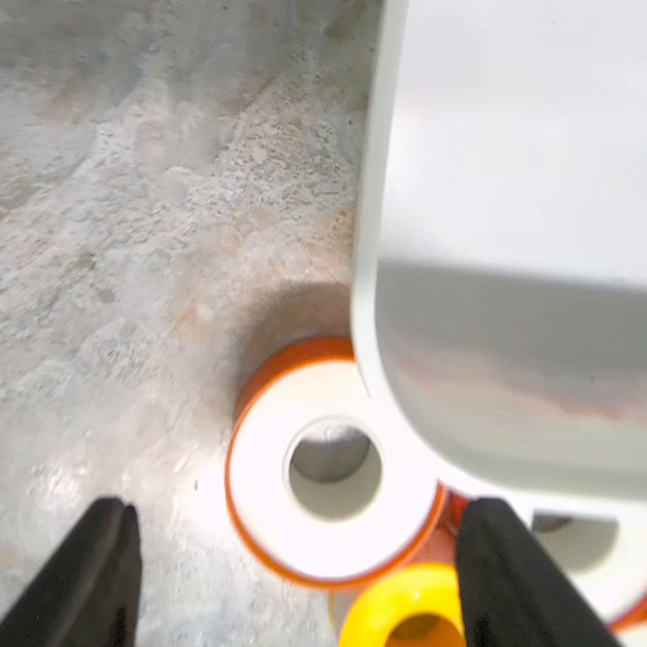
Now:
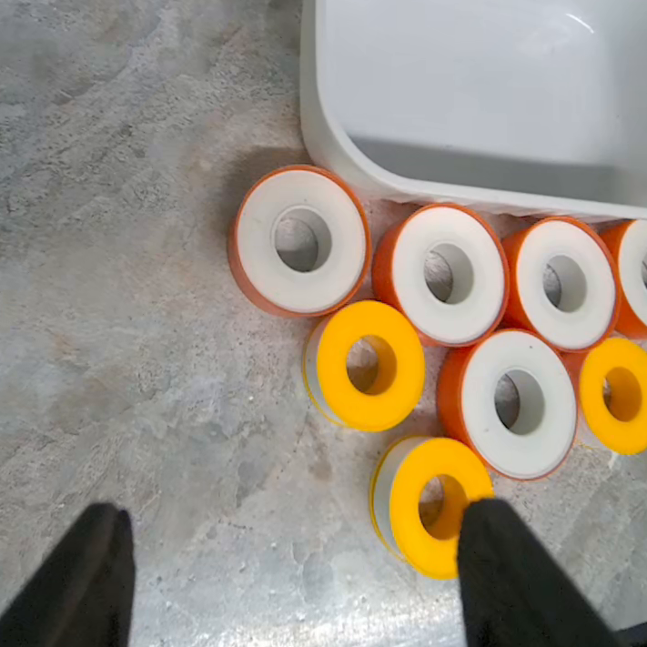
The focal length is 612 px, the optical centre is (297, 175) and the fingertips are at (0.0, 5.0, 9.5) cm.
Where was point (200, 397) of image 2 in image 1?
[185, 628]
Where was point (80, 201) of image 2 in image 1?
[23, 367]
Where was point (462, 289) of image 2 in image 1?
[595, 550]
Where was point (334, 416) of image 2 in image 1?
out of view
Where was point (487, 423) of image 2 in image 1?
out of view
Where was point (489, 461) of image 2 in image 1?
out of view
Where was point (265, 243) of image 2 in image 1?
[275, 477]
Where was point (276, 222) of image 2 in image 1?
[297, 436]
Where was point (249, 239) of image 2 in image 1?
[251, 476]
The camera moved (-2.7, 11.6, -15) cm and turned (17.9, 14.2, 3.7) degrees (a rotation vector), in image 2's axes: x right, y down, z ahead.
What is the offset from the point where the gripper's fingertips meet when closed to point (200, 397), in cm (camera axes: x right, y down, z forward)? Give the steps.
Same point in image 1: (185, 628)
Lens distortion: small
With the camera's turn undone = (185, 628) rotated by (-17.9, -14.2, -3.7) degrees = (-14, 1125)
Shift in y = 1125 - 397 = 728 px
Pixels from centre = 1125 - 175 = 950 px
Depth = (focal length · move down - pixels from centre · move ahead) / shift = (612 · 11.6 - 950 · (-15)) / 728 = (7099.2 - (-14250)) / 728 = 21349.2 / 728 = 29.3 cm
Right of the camera ≈ -4.6 cm
Down from the camera ≈ 9.9 cm
From the fingertips = (right, down, depth) - fingertips = (-4.6, 9.9, 29.3) - (0.0, 5.0, 9.5) = (-4.6, 4.9, 19.8) cm
Would closing now pinch that exact spot? no
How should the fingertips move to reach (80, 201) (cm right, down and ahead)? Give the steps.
Same point in image 1: (23, 367)
Lens distortion: small
With the camera's turn undone = (23, 367) rotated by (-17.9, -14.2, -3.7) degrees = (-244, 706)
Shift in y = 706 - 201 = 505 px
Pixels from centre = 706 - 175 = 531 px
Depth = (focal length · move down - pixels from centre · move ahead) / shift = (612 · 11.6 - 531 · (-15)) / 505 = (7099.2 - (-7965)) / 505 = 15064.2 / 505 = 29.8 cm
Right of the camera = (x - centre x) · depth / focal length = (80 - 297) · 29.8 / 612 = -10.6 cm
Down from the camera = (y - centre y) · depth / focal length = (201 - 175) · 29.8 / 612 = 1.3 cm
From the fingertips = (right, down, depth) - fingertips = (-10.6, 1.3, 29.8) - (0.0, 5.0, 9.5) = (-10.6, -3.7, 20.3) cm
Would closing now pinch that exact spot? no
